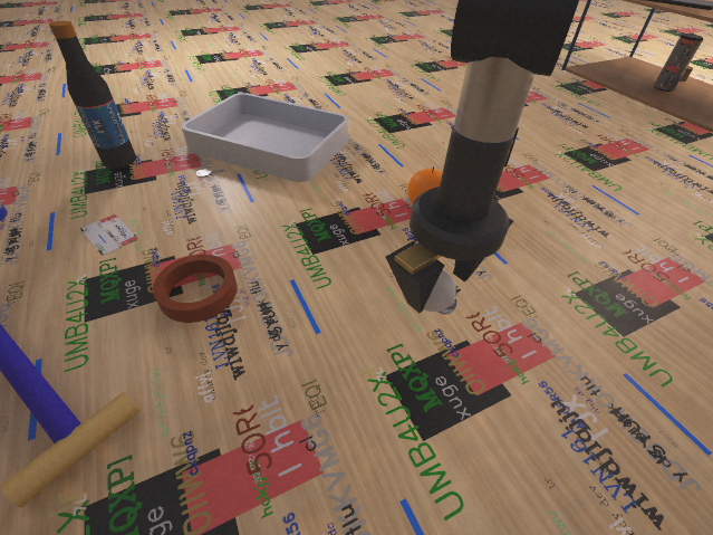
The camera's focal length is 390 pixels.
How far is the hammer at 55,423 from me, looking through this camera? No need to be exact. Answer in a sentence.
That's 37 centimetres.
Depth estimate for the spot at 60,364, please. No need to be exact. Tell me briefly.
44 centimetres or so.
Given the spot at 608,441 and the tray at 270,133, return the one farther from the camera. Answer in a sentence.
I'd go with the tray at 270,133.
